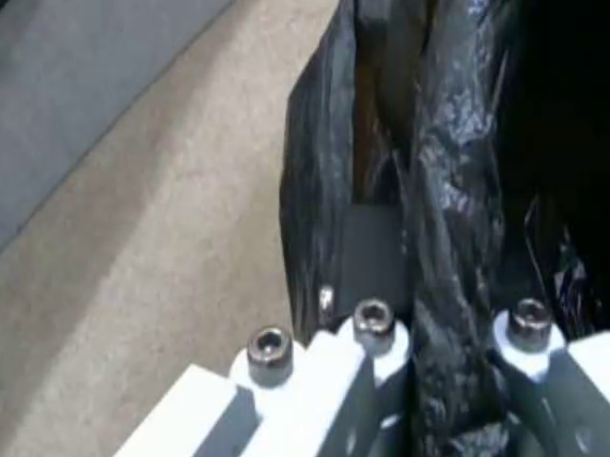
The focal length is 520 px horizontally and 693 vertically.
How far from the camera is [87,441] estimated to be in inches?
18.76

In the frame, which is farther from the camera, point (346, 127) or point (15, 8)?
point (15, 8)

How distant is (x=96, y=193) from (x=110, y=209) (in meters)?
0.024

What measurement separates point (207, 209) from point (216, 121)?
0.091m

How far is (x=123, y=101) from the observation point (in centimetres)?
61.3

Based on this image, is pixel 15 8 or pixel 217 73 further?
pixel 217 73

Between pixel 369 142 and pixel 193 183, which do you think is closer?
pixel 369 142

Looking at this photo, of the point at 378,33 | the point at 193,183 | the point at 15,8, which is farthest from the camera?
the point at 193,183

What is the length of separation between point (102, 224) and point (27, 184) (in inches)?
2.96

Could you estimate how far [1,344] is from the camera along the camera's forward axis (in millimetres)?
526

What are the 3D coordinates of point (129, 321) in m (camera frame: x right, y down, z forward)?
(-0.162, 0.065, 0.518)

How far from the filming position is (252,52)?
644 millimetres

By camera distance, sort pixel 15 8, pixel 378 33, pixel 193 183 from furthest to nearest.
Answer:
pixel 193 183, pixel 15 8, pixel 378 33

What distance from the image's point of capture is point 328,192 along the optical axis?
0.135 metres

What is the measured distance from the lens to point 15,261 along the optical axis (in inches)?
22.15

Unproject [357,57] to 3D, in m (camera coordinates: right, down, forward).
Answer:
(0.014, -0.034, 0.134)

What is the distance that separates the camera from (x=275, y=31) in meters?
0.656

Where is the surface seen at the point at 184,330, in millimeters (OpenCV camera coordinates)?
(-110, 70, 506)

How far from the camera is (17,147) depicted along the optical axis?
529 mm

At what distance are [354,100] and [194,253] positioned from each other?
425 millimetres

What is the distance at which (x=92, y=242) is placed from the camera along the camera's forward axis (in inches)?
22.04

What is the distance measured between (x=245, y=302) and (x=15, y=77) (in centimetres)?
25.5

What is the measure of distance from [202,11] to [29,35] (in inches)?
8.28
